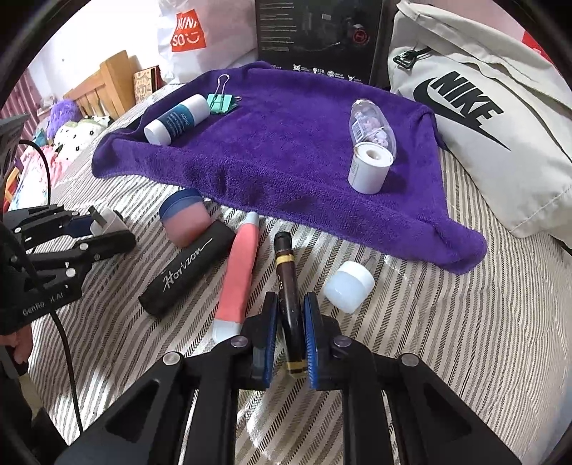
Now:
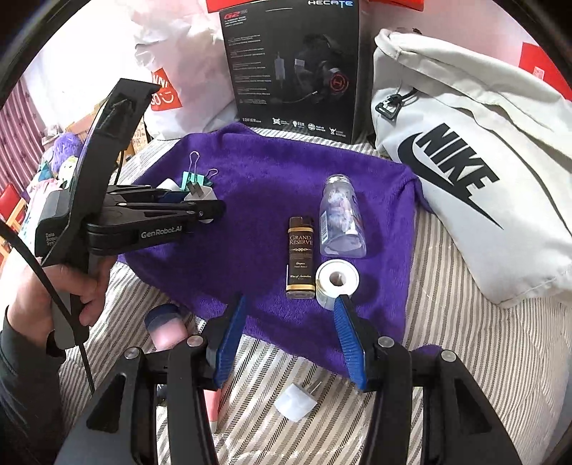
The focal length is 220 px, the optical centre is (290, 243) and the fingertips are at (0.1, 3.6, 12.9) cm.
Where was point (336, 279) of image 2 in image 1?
[372, 155]
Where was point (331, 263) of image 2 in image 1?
[366, 144]
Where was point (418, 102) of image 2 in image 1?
[431, 58]
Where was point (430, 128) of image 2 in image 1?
[443, 74]
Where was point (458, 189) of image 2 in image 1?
[469, 120]
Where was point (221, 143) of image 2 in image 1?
[246, 76]
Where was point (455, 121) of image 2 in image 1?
[464, 70]
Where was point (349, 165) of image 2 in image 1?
[371, 98]
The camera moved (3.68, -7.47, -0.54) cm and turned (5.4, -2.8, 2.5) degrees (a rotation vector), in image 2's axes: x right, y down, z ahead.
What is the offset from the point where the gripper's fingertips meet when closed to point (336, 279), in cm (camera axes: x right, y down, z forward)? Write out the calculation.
In image 1: (372, 155)
Lens distortion: too large to triangulate
Depth by eye: about 15.3 cm
Right of the camera = (x - centre x) * depth / focal length = (336 - 290) * 15.3 / 220 = 3.2 cm
Down from the camera = (y - centre y) * depth / focal length = (279 - 243) * 15.3 / 220 = 2.5 cm
From the fingertips = (right, down, depth) - fingertips = (3.2, 2.5, 15.3) - (0.1, 3.6, 12.9) = (3.1, -1.1, 2.4) cm
Between the fingers? no
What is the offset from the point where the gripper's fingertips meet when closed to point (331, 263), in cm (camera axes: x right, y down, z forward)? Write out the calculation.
In image 1: (366, 144)
Lens distortion: too large to triangulate
Depth by eye: about 15.5 cm
Right of the camera = (x - centre x) * depth / focal length = (331 - 290) * 15.5 / 220 = 2.9 cm
Down from the camera = (y - centre y) * depth / focal length = (263 - 243) * 15.5 / 220 = 1.4 cm
From the fingertips = (right, down, depth) - fingertips = (2.9, 1.4, 15.5) - (0.1, 3.6, 12.9) = (2.8, -2.2, 2.6) cm
Between the fingers? no
